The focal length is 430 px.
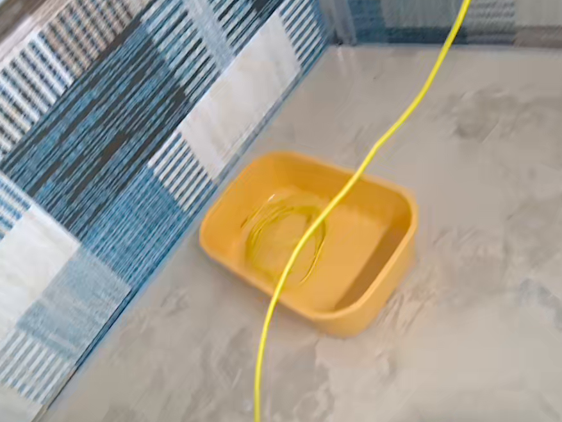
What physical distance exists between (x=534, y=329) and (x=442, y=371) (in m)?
0.09

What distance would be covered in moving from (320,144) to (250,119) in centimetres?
14.5

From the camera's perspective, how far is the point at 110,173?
22.54 inches

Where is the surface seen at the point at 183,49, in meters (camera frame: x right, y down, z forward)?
(-0.142, -0.212, 0.617)

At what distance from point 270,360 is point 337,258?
13.8cm

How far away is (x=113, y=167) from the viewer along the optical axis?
57.5cm

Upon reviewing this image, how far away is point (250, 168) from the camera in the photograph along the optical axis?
0.58 meters

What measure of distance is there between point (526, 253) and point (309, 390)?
0.814 ft

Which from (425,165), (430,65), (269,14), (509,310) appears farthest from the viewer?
(269,14)

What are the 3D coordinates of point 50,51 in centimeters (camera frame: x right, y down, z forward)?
(-26.8, -17.1, 48.3)

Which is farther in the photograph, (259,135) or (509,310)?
(259,135)

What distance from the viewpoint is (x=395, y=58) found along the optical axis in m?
0.72

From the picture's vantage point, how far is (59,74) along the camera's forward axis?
49.6cm

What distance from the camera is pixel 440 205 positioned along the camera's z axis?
51.9 cm

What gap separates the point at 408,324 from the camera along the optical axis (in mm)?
446

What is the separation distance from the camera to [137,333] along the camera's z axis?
0.57 meters

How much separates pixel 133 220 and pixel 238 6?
34.0 cm

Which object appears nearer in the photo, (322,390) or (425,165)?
(322,390)

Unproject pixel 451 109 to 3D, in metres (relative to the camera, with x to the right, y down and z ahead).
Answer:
(0.215, -0.121, 0.603)

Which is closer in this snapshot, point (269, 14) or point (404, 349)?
point (404, 349)

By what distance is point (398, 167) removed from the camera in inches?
22.76

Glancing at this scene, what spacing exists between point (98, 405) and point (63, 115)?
13.60 inches

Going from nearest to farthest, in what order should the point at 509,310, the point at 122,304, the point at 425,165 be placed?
the point at 509,310 → the point at 425,165 → the point at 122,304
